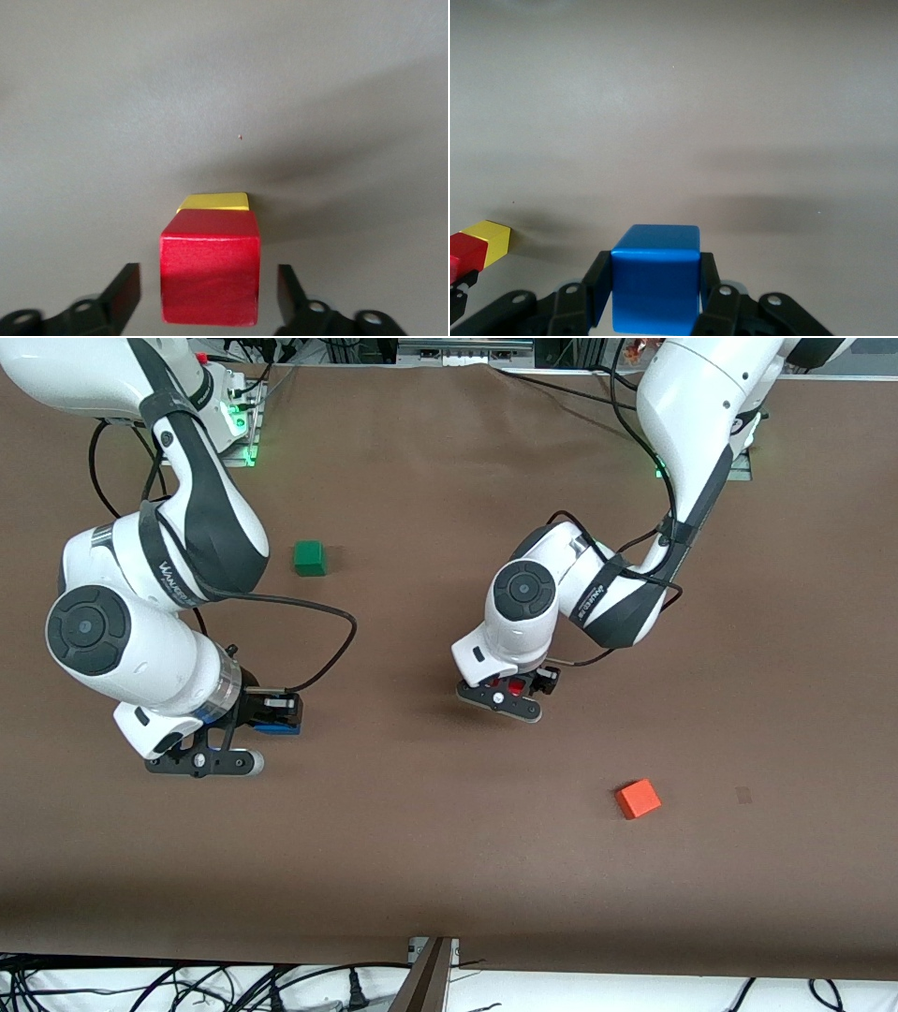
Operator: Depth-wise, how much farther is point [202, 43] than the red block near [210, 269]?
Options: 223 millimeters | 78 millimeters | 132 millimeters
Robot: 78 millimeters
Operator: what is distance between the red block near [210, 269] and point [397, 49]
Options: 395 millimeters | 118 millimeters | 216 millimeters
Robot: 216 millimeters
Operator: Let me check the distance from the yellow block near [213, 202] to point [156, 111].
Options: 161 millimeters | 88 millimeters
Robot: 88 millimeters
Operator: Where along the depth axis is the yellow block near [213, 202], counting from the camera?
Options: 203 millimeters | 116 millimeters | 67 millimeters | 38 millimeters
Robot: 203 millimeters
Operator: Camera distance of point [156, 111]?
Options: 427 millimeters | 114 millimeters | 221 millimeters
Robot: 221 millimeters
Operator: What is the depth value of point [422, 287]?
Options: 121 millimeters | 237 millimeters
Robot: 237 millimeters
